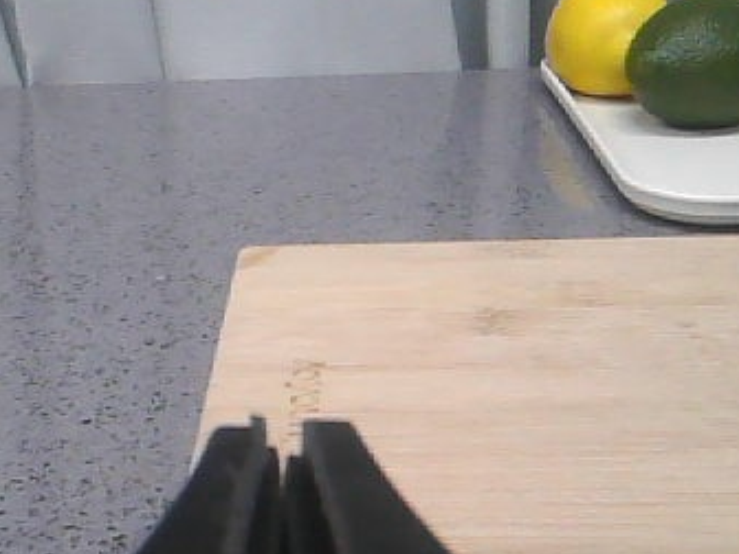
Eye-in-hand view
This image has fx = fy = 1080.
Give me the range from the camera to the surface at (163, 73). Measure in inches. approximately 26.6 inches
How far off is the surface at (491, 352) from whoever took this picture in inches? approximately 12.0 inches
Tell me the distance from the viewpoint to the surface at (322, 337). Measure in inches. approximately 12.3 inches
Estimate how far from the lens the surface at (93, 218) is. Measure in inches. approximately 18.0 inches
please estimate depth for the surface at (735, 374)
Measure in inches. approximately 11.6 inches
